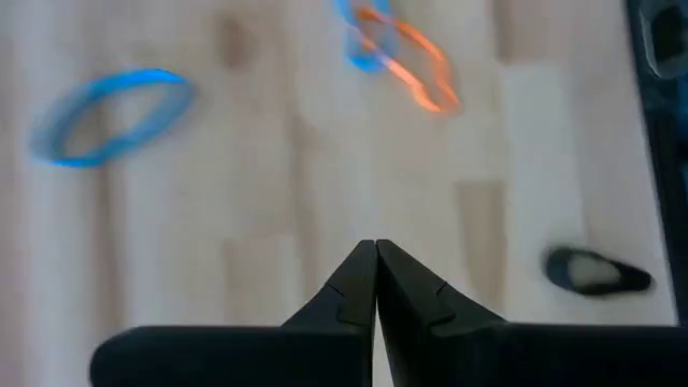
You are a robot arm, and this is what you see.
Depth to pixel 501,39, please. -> Roughly 21.2 cm
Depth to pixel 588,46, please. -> Roughly 21.9 cm
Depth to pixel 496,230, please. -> Roughly 20.3 cm
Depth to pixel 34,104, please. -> Roughly 17.8 cm
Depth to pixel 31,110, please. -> Roughly 17.8 cm
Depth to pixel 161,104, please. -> Roughly 18.6 cm
